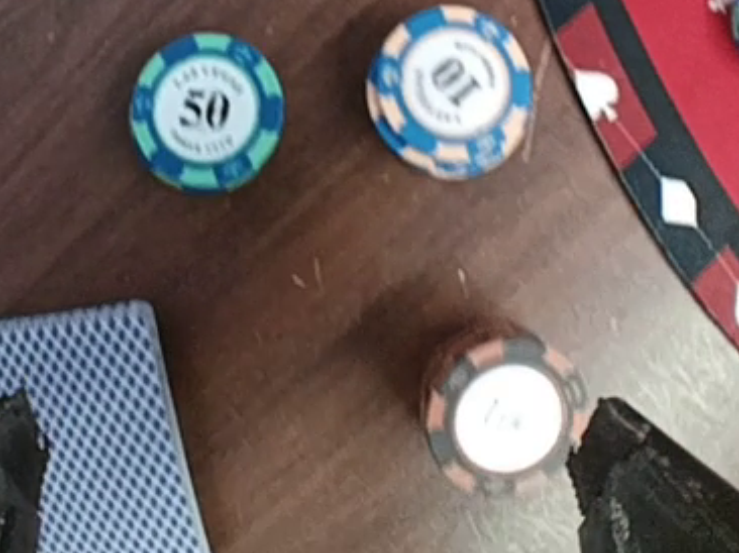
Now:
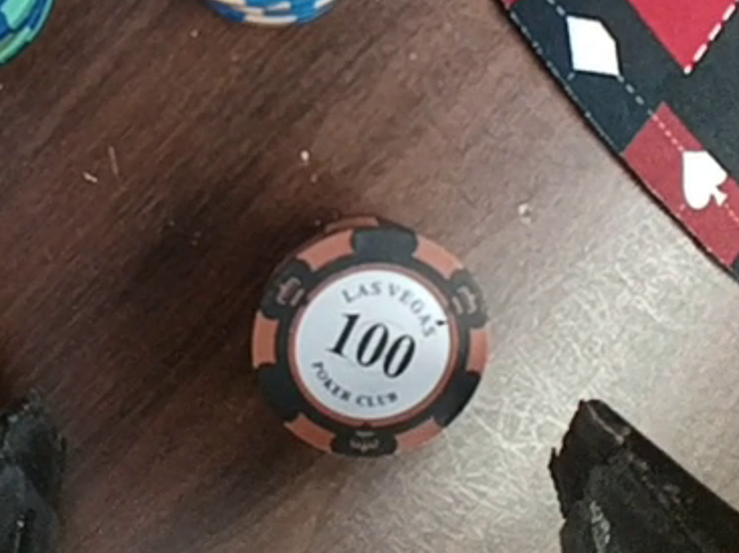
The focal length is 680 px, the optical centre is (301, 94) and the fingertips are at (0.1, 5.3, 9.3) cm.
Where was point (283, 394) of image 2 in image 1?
[445, 451]
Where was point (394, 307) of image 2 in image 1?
[525, 394]
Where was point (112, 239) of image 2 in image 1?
[310, 327]
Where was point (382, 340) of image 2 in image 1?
[514, 416]
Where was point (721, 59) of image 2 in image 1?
out of view
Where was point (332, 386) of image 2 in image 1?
[477, 447]
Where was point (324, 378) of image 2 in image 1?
[473, 441]
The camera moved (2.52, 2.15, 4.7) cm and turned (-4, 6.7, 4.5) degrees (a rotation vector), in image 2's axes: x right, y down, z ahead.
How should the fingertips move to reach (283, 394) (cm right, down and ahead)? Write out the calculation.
Same point in image 1: (445, 451)
Lens distortion: too large to triangulate
Depth by eye ≈ 10.4 cm
Right of the camera ≈ -0.3 cm
Down from the camera ≈ 4.9 cm
From the fingertips = (right, down, depth) − fingertips = (-0.3, 4.9, 10.4) − (0.1, 5.3, 9.3) = (-0.4, -0.4, 1.1) cm
Between the fingers? maybe
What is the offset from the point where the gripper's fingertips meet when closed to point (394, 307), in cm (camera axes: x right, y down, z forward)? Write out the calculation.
Same point in image 1: (525, 394)
Lens distortion: too large to triangulate
Depth by eye ≈ 10.7 cm
Right of the camera ≈ 1.5 cm
Down from the camera ≈ 3.5 cm
From the fingertips = (right, down, depth) − fingertips = (1.5, 3.5, 10.7) − (0.1, 5.3, 9.3) = (1.4, -1.8, 1.4) cm
Between the fingers? no
